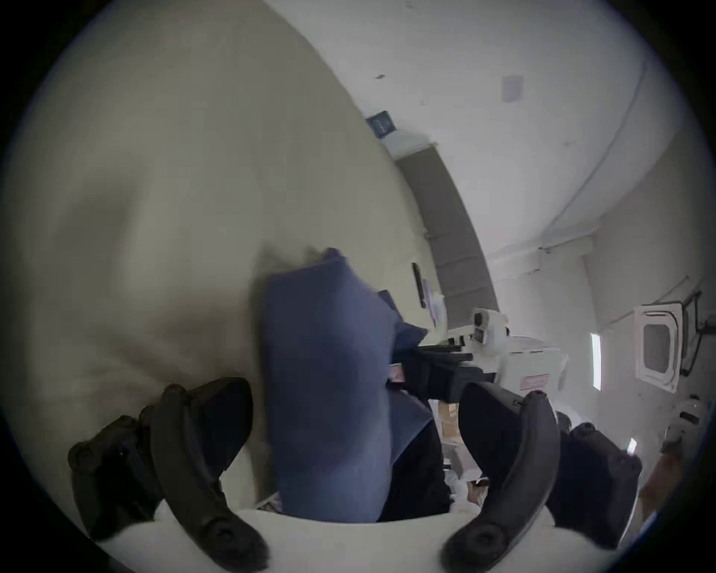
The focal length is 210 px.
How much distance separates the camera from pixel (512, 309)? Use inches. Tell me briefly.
Looking through the camera, pixel (512, 309) is about 151.1 inches away.

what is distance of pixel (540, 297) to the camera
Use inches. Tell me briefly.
The photo places pixel (540, 297) at a depth of 140.6 inches.

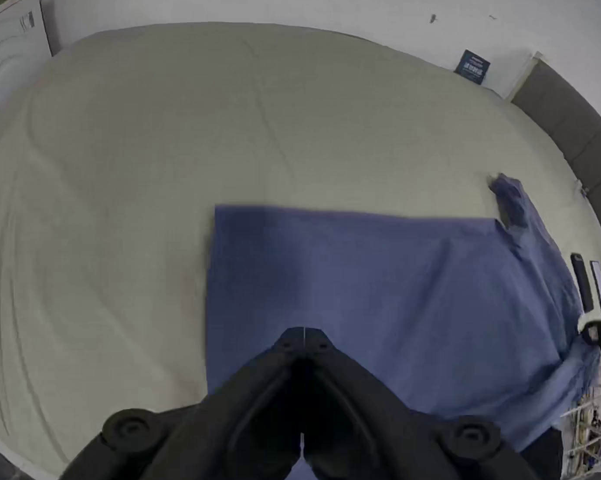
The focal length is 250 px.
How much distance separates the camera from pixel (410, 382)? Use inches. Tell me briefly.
Looking through the camera, pixel (410, 382) is about 8.0 inches away.

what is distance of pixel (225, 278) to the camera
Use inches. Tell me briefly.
The photo places pixel (225, 278) at a depth of 8.5 inches.

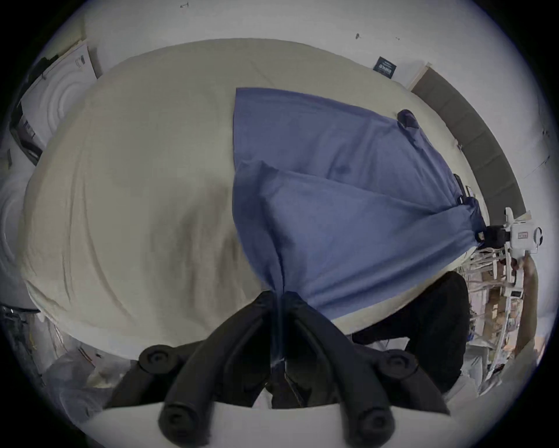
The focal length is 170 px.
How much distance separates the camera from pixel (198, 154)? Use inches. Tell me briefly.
Looking through the camera, pixel (198, 154) is about 7.1 inches away.

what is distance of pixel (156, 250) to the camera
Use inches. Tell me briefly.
The photo places pixel (156, 250) at a depth of 5.8 inches.

